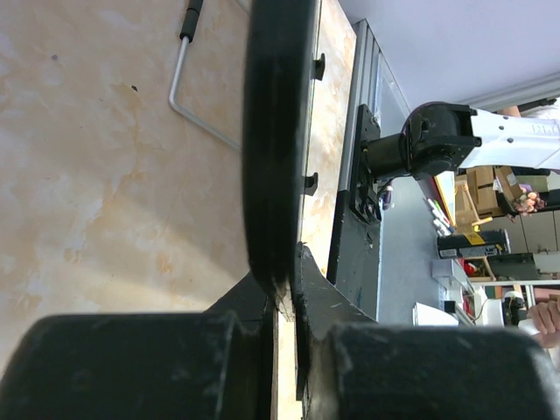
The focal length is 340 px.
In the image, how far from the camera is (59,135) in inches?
7.34

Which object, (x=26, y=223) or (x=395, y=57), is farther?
(x=395, y=57)

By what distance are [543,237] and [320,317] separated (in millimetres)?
4387

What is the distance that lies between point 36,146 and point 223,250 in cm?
14.2

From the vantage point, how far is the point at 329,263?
1.361ft

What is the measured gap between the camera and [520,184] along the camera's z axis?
358.7 cm

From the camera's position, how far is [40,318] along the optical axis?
167 millimetres

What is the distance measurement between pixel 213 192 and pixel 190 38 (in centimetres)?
12.6

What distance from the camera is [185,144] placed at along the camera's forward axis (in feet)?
0.84

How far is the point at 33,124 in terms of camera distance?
0.581 feet

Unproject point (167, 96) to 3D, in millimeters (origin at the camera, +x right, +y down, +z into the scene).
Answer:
(-86, -84, 250)

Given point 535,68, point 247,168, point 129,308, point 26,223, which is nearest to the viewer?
point 247,168

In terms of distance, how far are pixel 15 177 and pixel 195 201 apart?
0.11 meters

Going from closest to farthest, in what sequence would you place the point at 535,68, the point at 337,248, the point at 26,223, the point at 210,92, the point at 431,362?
the point at 431,362 < the point at 26,223 < the point at 210,92 < the point at 337,248 < the point at 535,68

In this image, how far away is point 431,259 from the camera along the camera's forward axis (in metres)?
0.78

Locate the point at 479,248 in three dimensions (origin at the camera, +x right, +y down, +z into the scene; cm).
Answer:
(43.3, 8.5, 75.2)

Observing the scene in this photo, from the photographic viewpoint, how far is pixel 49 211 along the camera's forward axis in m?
0.18

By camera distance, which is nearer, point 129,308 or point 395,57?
point 129,308

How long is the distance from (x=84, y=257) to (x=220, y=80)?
18.7cm

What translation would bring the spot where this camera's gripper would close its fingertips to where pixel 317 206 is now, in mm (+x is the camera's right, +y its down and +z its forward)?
(38, -23, 255)

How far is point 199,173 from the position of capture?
26.4 centimetres

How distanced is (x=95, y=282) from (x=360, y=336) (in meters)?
0.20

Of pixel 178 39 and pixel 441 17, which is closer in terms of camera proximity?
pixel 178 39

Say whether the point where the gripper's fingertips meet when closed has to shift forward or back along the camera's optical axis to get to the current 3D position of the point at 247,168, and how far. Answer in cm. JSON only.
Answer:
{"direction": "back", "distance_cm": 9.3}

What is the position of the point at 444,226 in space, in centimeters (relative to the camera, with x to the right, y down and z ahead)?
(41.6, 4.1, 88.6)

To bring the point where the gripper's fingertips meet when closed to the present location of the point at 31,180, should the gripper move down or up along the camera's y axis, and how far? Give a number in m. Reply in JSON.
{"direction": "up", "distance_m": 0.034}

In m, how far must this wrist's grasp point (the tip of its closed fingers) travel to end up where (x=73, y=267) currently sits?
0.12
